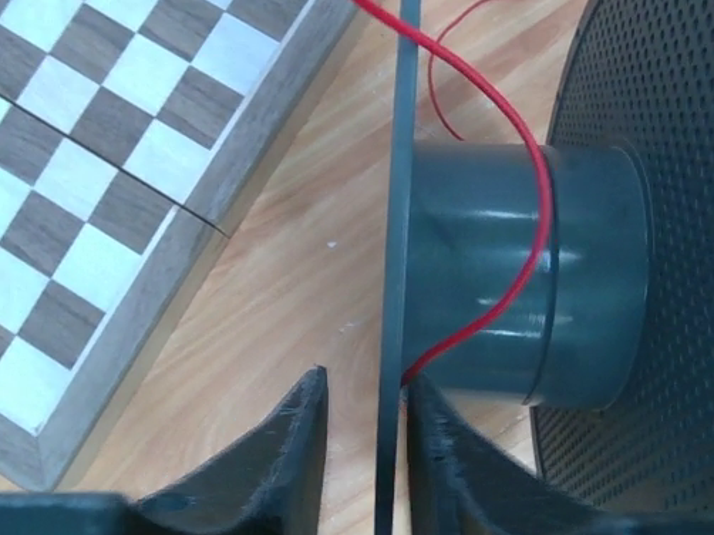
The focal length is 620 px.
Q: For alignment with the spool @ 643,342, what lateral step should the arm take (mm)?
A: 74 millimetres right
Q: What distance along the pointing axis separates the jaws from the spool @ 643,342 (mm)?
A: approx. 17 millimetres
Q: The chessboard @ 27,121: nearer than 100 millimetres to the end effector's fingertips?
A: no
